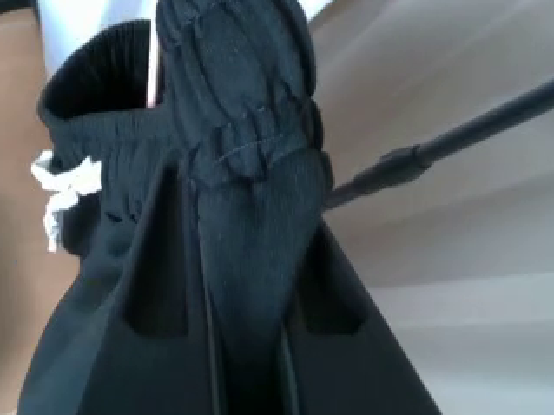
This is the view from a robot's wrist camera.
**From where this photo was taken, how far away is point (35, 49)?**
1271 millimetres.

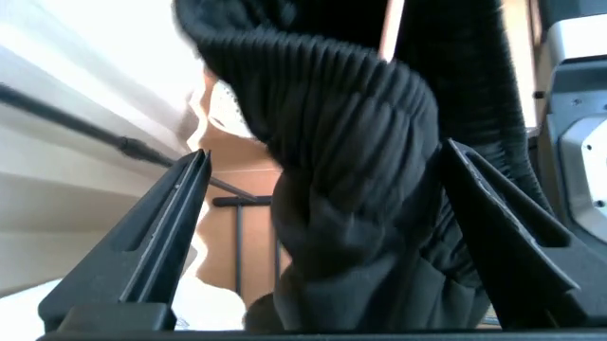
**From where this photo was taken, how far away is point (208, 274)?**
1323 millimetres.

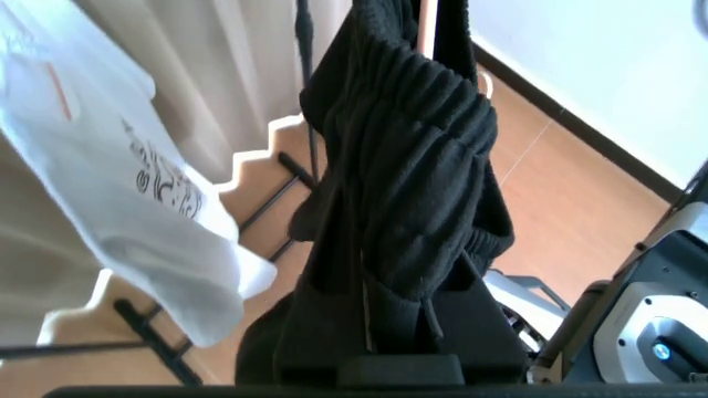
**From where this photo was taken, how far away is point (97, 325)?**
1221 millimetres.

